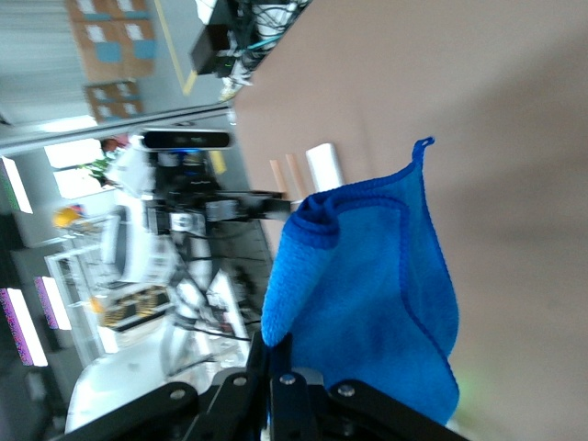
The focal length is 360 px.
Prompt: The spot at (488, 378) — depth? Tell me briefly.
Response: 68.1 centimeters, roughly.

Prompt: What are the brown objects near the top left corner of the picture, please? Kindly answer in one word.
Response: Boxes

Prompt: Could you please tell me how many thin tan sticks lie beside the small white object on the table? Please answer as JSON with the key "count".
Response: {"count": 2}

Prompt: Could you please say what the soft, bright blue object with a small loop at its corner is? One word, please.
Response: Cloth

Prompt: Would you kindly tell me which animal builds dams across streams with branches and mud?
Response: The beaver

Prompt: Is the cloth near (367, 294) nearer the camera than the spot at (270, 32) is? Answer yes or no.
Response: yes

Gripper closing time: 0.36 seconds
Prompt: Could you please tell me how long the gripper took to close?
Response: 0.36 seconds

